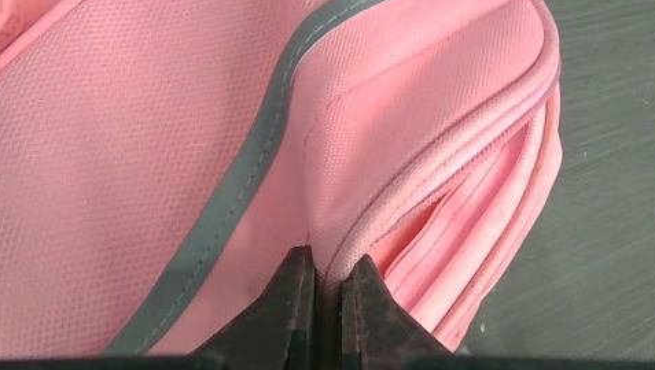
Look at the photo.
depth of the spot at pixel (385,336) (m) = 0.09
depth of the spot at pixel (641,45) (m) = 0.53
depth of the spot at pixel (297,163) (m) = 0.17
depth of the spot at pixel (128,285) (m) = 0.19
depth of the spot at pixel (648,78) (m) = 0.53
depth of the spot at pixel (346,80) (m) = 0.16
